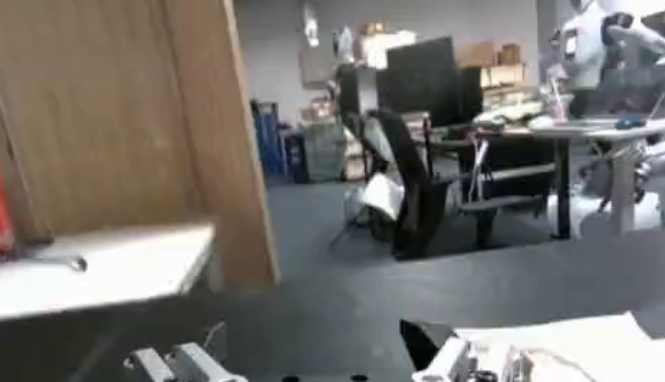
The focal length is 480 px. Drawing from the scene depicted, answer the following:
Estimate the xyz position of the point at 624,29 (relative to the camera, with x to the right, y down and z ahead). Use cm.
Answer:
(155.8, -86.4, 273.1)

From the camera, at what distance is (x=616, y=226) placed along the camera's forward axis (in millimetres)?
1817

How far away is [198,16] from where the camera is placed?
43.62 inches

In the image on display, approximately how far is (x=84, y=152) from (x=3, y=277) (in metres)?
0.55

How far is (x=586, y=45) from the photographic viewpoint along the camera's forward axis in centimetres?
287.3

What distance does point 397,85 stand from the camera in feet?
8.20

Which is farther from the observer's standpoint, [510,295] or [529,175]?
[529,175]

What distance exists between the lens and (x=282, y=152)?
6.96 meters

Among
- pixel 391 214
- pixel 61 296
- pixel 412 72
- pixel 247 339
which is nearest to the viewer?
pixel 247 339

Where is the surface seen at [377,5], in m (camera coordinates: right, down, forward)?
(0.600, -2.594, 6.857)

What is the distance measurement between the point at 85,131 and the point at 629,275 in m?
1.35

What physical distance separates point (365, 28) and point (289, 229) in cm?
385.9

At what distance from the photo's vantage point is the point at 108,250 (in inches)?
39.78

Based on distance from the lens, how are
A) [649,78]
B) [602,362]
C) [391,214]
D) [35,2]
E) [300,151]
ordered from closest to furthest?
1. [602,362]
2. [35,2]
3. [649,78]
4. [391,214]
5. [300,151]

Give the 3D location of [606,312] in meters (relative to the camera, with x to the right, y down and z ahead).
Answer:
(0.254, 0.114, 0.456)

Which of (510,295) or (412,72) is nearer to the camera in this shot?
(510,295)

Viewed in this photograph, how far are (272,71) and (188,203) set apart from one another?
18.644 feet

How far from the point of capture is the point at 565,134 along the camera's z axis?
1.85 meters

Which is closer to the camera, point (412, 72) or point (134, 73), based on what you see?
point (134, 73)

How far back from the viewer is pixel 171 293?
2.130ft

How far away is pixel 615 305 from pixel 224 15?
84.5 centimetres

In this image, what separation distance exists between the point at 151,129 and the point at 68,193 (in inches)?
12.30

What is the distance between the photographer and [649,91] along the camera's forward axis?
183.9 cm
